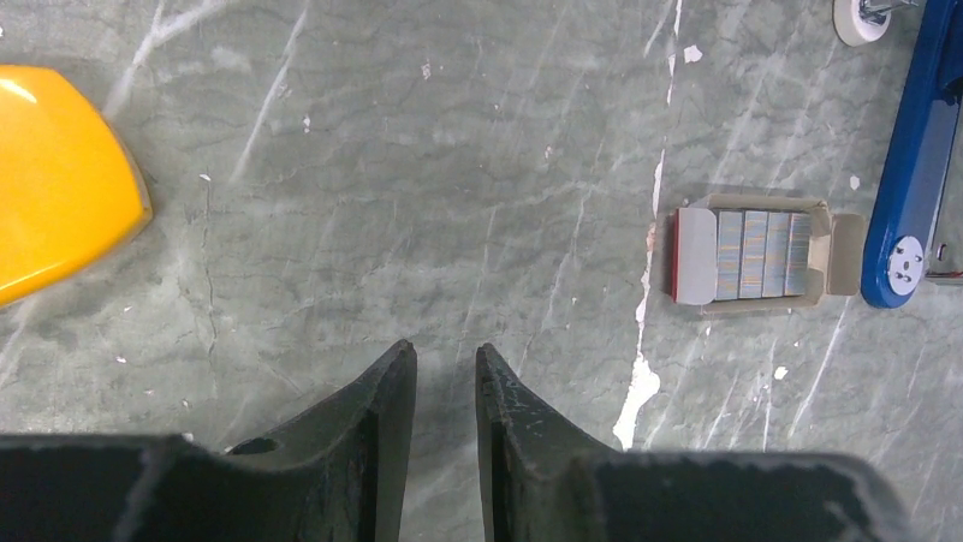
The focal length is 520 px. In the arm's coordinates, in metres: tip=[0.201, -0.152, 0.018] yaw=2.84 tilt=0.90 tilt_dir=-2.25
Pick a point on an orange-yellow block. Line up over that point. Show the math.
Orange-yellow block: pixel (29, 180)
Spot straight below the gripper: (427, 345)
Error right in the image ≈ -0.093 m
Error up in the image ≈ 0.042 m
Image right, in the arm's axes = (cos(yaw), sin(yaw)) = (cos(2.84), sin(2.84)) = (-0.955, 0.297)
Image up, in the arm's axes = (-sin(yaw), cos(yaw)) = (-0.297, -0.955)
Move = error right × image right + error up × image up = -0.093 × (-0.955, 0.297) + 0.042 × (-0.297, -0.955) = (0.076, -0.068) m
Target = tip + move = (0.201, -0.152) + (0.076, -0.068) = (0.277, -0.220) m
Distance to move = √(0.076² + (-0.068)²) = 0.102 m
Lined up already (within 0.02 m)? 0.102 ≥ 0.02, so no
